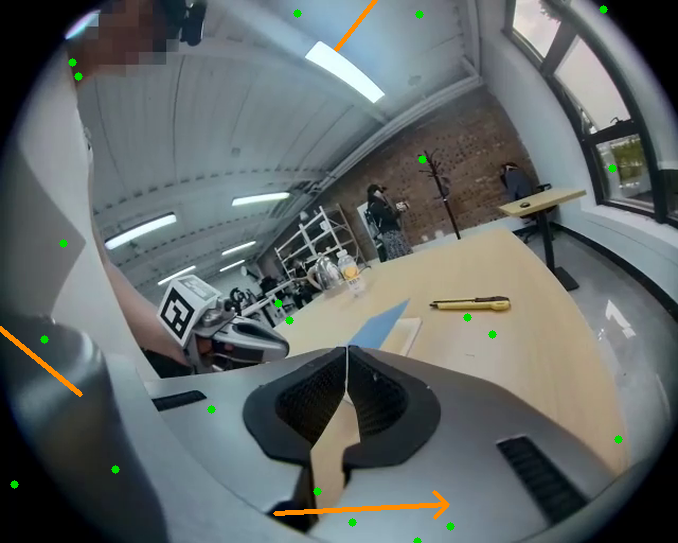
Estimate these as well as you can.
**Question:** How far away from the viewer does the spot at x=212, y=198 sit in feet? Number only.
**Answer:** 7

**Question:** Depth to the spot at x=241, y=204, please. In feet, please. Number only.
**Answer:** 8

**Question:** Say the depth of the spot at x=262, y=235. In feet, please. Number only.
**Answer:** 16

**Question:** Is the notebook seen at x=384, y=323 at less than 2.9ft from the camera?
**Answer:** yes

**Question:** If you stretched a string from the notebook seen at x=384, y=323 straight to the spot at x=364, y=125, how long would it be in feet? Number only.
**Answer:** 11

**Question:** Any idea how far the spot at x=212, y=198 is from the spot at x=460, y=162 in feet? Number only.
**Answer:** 14

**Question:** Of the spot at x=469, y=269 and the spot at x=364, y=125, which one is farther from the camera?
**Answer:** spot at x=364, y=125

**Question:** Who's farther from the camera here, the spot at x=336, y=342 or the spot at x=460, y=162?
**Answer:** spot at x=460, y=162

